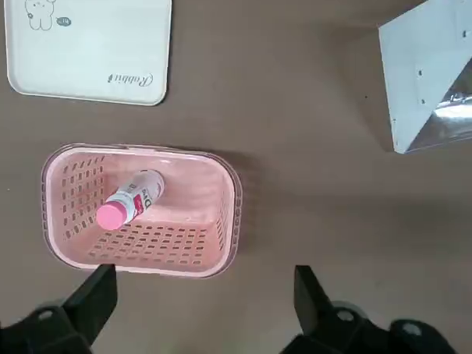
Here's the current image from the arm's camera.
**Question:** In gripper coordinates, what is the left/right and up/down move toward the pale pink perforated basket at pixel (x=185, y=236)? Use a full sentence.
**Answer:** Move the gripper 7.3 cm to the left and 13.0 cm down.

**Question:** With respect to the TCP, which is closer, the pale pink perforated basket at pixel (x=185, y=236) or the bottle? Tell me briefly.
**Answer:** The nearer one: the bottle.

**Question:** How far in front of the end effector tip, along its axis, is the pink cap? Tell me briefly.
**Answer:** About 25.7 cm, forward only.

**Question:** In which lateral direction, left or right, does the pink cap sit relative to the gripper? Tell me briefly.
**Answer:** It's left for the pink cap.

